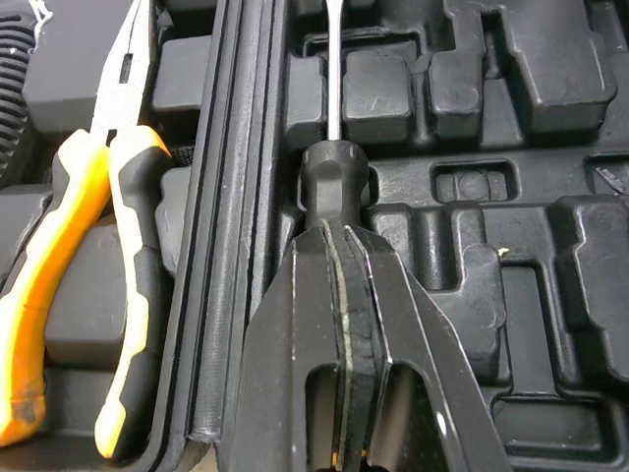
Input: Depth of the black-handled screwdriver at pixel (333, 172) from the viewer in cm?
Output: 11.2
Input: Determine whether pixel (374, 264) is located at a distance greater than 10 cm from the camera.
Output: Nope.
Input: So how far away from us is pixel (548, 242) in this picture in cm?
Output: 10.6
Input: Please tell me the depth of pixel (238, 210) as seen from the camera. (in cm)
Output: 11.0
Input: Depth to pixel (573, 50), please. (in cm)
Output: 11.8
